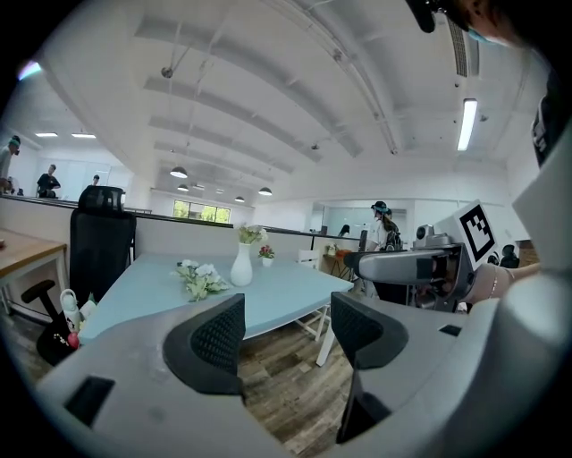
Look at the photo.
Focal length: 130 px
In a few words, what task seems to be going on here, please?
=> Possibly arranging flowers on a table
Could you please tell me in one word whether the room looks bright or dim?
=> Bright
Identify the one closer to the camera: pixel 388,179 or the vase located at 242,265.
=> The vase located at 242,265 is nearer the lens.
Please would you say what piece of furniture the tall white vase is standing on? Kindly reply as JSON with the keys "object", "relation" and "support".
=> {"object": "tall white vase", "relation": "on", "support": "light blue table"}
